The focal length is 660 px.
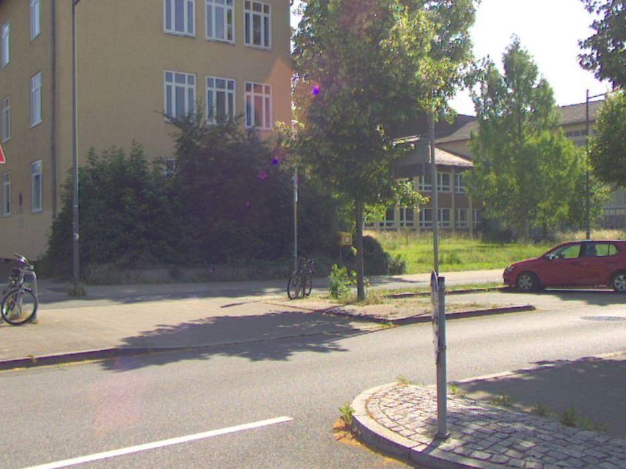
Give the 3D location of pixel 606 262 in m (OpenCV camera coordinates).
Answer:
(7.99, 0.74, 19.46)

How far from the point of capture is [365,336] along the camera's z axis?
958cm

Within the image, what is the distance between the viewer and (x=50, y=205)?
24605 millimetres

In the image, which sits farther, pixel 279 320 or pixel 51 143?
pixel 51 143

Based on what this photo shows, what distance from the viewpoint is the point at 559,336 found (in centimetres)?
963

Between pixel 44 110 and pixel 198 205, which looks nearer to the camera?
pixel 198 205

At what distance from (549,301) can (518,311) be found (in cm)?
214

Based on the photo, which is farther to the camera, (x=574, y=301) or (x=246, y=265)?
(x=246, y=265)

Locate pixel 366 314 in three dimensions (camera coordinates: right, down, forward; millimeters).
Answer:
(928, 1388, 12159)

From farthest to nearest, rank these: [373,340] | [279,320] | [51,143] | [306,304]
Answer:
[51,143] → [306,304] → [279,320] → [373,340]

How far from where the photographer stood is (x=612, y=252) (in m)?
19.4

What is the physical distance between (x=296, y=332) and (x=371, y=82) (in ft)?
18.0

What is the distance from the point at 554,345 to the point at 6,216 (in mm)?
28222

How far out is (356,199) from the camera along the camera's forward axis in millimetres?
14686

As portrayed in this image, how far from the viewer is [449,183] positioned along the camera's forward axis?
7147cm

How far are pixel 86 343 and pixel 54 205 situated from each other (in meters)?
17.5

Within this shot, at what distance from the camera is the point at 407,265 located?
86.6ft

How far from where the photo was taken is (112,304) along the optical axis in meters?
13.1

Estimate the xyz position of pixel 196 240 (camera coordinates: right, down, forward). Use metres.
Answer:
(-3.87, 0.18, 21.59)

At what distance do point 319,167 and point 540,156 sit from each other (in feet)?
121

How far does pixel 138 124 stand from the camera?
26.3m

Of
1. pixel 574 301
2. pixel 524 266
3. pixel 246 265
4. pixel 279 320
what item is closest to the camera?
pixel 279 320

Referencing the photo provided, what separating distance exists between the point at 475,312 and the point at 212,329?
5090 millimetres
